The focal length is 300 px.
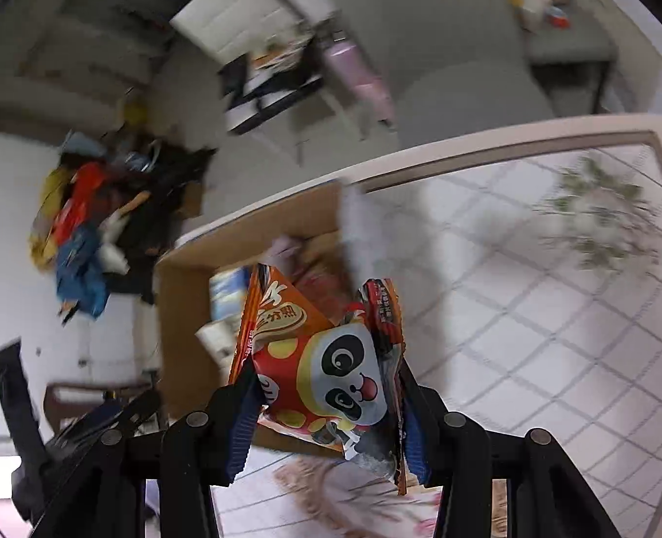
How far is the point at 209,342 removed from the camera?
39.7 centimetres

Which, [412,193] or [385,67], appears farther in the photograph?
[385,67]

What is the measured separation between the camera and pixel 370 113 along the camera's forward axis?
1.23 m

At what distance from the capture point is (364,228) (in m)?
0.27

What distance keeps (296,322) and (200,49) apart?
366.8cm

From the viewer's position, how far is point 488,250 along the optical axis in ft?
0.96

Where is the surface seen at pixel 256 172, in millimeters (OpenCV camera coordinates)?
(-404, -529, 1551)

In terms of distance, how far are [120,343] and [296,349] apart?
2427mm

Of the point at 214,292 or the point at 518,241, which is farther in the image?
the point at 214,292

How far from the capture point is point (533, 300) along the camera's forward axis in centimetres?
26.0

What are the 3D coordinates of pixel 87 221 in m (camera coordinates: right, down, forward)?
(-1.292, -0.272, 1.205)

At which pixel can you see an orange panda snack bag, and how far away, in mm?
(327, 368), 101 mm

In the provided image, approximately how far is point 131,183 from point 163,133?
100.8 centimetres

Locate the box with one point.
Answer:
(180, 343)

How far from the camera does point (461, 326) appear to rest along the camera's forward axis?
0.30 m

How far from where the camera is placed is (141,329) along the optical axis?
203.9 cm

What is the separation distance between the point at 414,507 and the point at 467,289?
11.04 inches

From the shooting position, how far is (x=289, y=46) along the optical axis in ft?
2.93

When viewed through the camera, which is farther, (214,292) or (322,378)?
(214,292)
